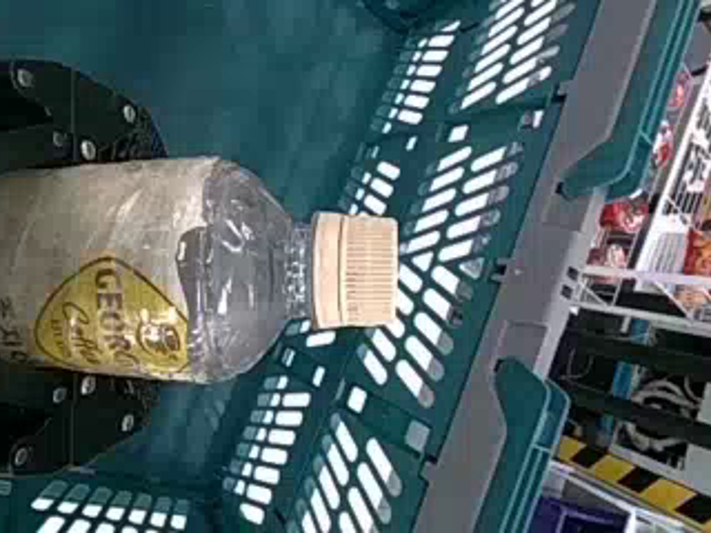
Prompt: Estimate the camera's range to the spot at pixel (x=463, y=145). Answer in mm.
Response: 286 mm

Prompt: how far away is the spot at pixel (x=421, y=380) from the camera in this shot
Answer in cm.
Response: 24.0 cm

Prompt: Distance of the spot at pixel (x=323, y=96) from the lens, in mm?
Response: 391 mm

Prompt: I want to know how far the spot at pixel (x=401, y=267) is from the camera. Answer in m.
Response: 0.288 m

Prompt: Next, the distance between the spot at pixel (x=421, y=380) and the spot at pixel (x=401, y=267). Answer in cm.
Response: 7.4 cm

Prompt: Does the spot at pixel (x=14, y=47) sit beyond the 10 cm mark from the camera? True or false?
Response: true

